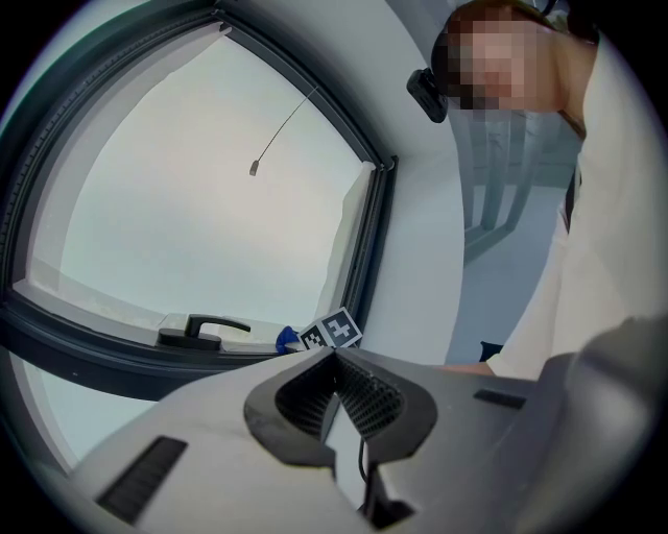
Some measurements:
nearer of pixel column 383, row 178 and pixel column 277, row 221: pixel column 277, row 221
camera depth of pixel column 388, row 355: 16.3 inches
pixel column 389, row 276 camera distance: 19.3 inches
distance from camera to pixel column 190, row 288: 9.3 inches
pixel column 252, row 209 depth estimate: 12.3 inches
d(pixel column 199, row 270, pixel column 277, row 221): 7.9 inches
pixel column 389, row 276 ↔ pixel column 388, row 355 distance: 9.5 inches
